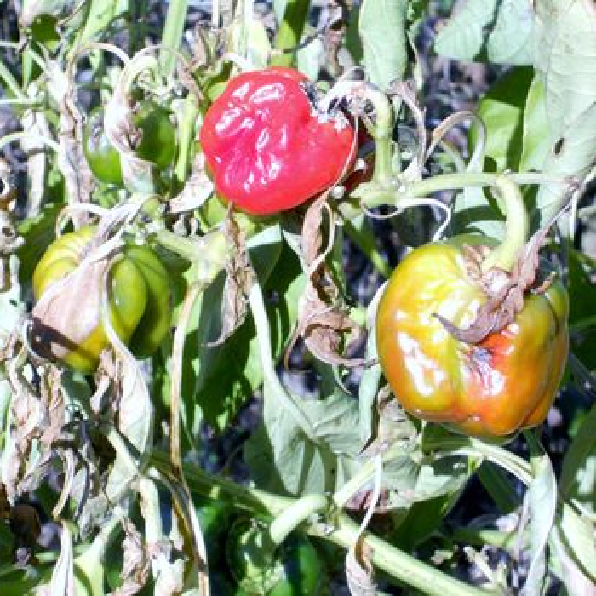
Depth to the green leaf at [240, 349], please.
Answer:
about 1.024m
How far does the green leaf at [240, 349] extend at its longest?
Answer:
about 0.105m
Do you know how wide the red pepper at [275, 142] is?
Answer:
about 0.065m
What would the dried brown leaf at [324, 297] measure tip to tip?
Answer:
about 0.068m
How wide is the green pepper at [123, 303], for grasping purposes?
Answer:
about 0.059m
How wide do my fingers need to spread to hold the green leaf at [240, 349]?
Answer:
about 0.043m
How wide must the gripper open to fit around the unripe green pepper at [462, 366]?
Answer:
about 0.081m
